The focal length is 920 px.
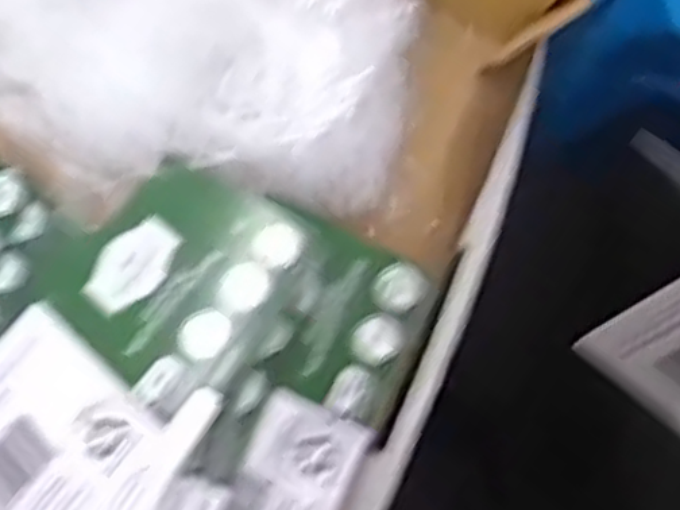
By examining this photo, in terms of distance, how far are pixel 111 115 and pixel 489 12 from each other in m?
0.157

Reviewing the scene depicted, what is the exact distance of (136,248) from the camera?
0.325 meters

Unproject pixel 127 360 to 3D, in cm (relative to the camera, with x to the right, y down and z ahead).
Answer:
(-7.1, 3.5, 31.1)

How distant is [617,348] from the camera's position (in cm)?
28.9

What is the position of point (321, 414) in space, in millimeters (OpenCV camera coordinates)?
(-7, 55, 335)

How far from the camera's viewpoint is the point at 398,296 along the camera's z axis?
341 millimetres

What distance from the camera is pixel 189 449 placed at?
0.991ft

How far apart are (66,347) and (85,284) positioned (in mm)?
22

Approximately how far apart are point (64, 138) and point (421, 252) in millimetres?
144

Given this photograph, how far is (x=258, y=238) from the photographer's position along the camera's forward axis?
317 millimetres

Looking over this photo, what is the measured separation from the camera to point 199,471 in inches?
12.07

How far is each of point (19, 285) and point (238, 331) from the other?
0.284 feet

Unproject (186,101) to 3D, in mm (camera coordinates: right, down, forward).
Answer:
(-57, -57, 333)

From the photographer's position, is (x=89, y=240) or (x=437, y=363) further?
(x=437, y=363)

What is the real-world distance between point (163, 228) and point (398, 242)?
0.094 m

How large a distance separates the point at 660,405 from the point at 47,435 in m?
0.202

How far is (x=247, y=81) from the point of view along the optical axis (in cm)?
33.9

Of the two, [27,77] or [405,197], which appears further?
[405,197]

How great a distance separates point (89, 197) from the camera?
1.096ft

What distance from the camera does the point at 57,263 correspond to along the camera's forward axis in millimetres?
330

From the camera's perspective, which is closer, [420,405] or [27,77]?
[27,77]
